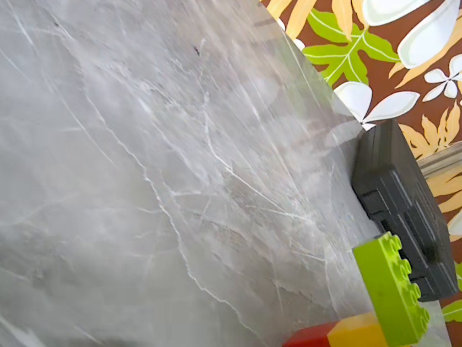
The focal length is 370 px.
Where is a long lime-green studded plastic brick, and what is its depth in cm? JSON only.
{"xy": [402, 316], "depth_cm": 22.9}
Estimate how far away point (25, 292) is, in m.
0.154
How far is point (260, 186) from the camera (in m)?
0.334
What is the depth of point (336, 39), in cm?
59.8
